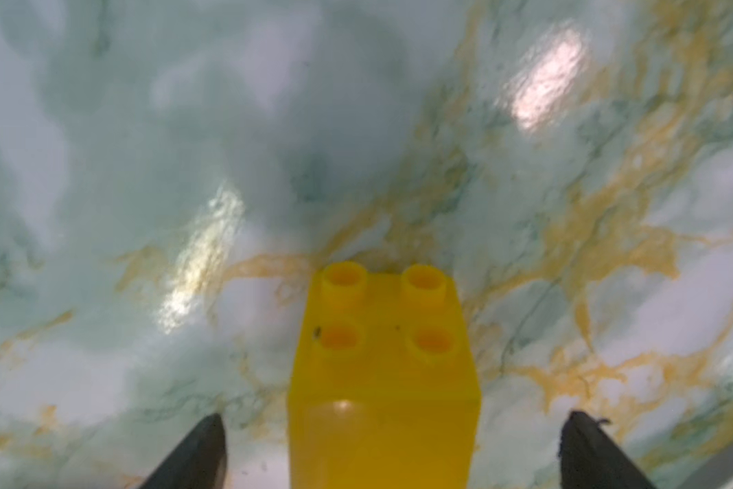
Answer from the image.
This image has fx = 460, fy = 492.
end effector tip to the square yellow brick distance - 0.028 m
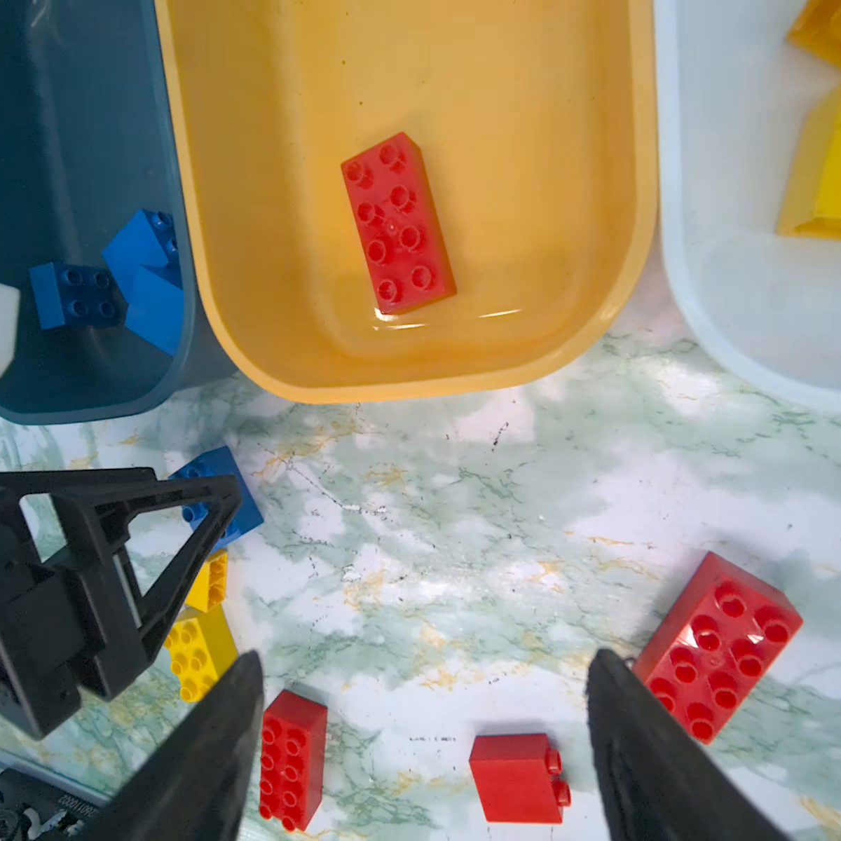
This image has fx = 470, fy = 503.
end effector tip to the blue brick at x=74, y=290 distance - 0.284 m
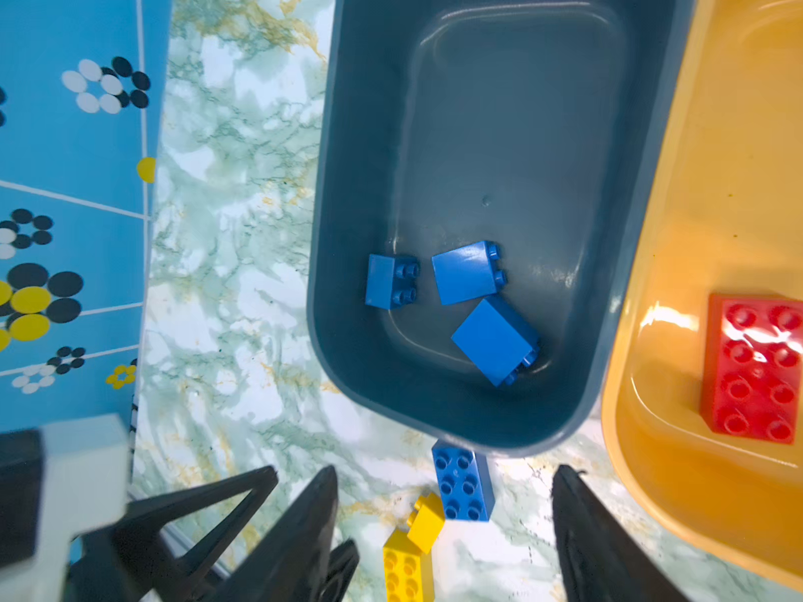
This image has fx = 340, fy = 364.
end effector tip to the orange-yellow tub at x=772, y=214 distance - 0.200 m
